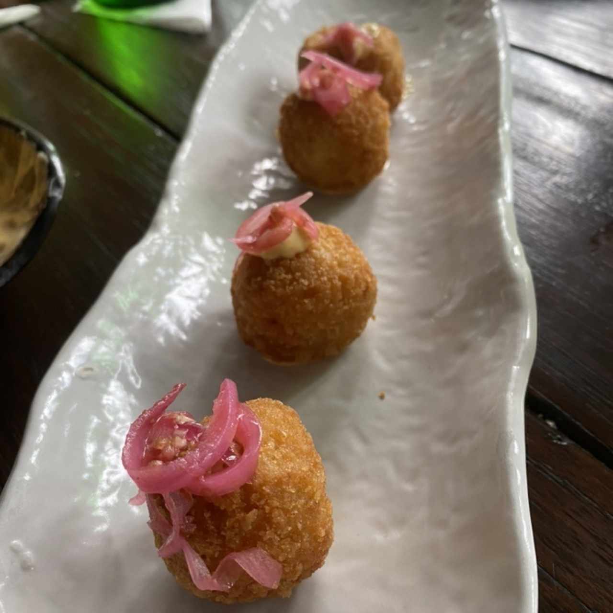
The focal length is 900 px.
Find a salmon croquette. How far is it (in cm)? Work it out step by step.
Location: (232, 494)
Edge pixels: (159, 401), (299, 581)
Span in pixels = √((299 - 159)² + (581 - 401)²) = 228 px
True span ≈ 5.0 cm
Distance = focal length · true span / span in pixels = 900 · 5.0 / 228 = 19.7 cm
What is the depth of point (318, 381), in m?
0.252
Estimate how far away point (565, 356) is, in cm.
25.1
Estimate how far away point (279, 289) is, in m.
0.244
